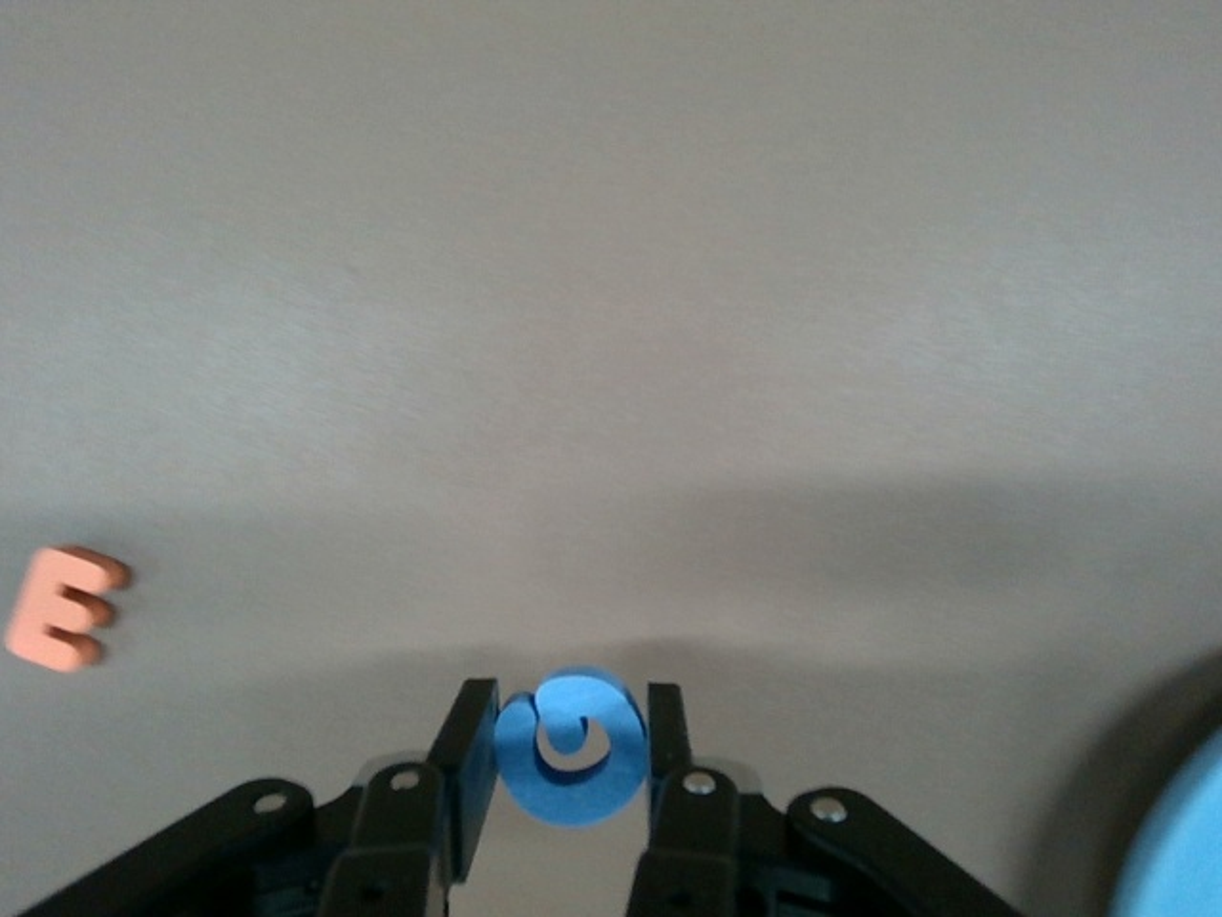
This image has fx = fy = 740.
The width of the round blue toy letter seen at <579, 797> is three centimetres.
